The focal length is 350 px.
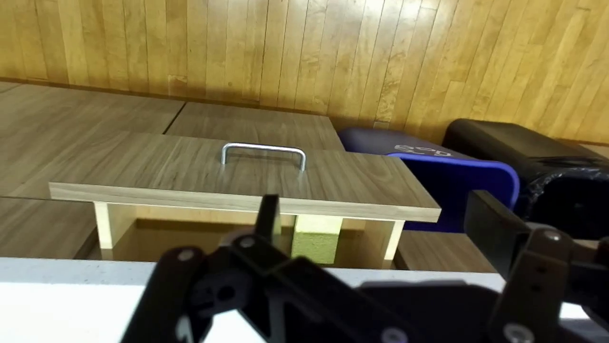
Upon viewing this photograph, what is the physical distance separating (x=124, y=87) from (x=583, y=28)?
1.517m

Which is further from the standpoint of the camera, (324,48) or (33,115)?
(324,48)

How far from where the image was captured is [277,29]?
3.485 ft

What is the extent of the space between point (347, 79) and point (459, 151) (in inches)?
17.89

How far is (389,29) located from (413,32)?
79mm

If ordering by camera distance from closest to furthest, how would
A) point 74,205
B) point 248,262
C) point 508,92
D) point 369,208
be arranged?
point 248,262
point 369,208
point 74,205
point 508,92

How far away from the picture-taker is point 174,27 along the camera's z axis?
102.8 centimetres

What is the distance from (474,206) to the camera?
0.495 feet

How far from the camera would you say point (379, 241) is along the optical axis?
1.599 feet

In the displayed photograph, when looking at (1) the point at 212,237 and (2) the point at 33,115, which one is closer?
(1) the point at 212,237

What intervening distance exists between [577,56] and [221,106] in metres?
1.228

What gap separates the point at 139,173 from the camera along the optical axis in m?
0.389

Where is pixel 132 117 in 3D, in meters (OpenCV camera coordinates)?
(-0.434, -0.123, 0.863)

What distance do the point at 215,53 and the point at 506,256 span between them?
108.2cm

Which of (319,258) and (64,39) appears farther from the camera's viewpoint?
(64,39)

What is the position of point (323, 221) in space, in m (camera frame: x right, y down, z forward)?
(0.023, 0.079, 0.513)

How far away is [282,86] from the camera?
1.140m

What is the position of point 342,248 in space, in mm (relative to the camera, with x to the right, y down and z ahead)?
(56, 132, 565)

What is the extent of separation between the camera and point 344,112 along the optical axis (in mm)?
1202

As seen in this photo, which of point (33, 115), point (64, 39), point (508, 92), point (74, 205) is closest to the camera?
point (74, 205)

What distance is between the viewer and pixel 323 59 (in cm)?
111.6

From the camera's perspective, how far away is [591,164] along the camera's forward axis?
90.9cm

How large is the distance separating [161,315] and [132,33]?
3.741ft
